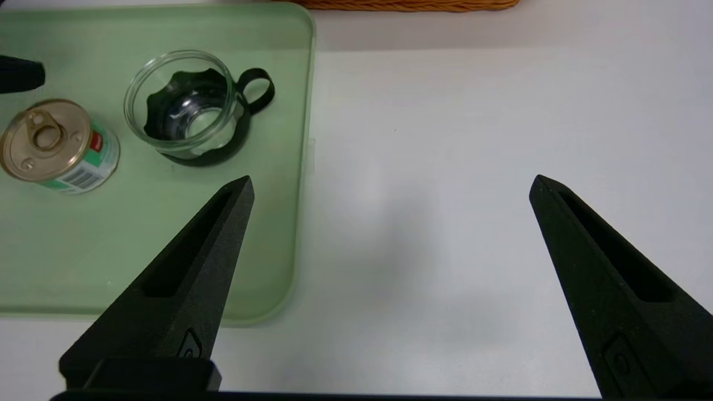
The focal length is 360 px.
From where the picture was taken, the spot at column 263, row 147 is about 11.2 in away.
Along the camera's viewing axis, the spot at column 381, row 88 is 11.7 in out.
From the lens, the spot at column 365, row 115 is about 11.4 in away.
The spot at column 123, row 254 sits 10.3 in from the camera.
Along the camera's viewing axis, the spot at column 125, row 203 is 10.8 in out.
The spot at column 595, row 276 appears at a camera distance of 3.2 in.
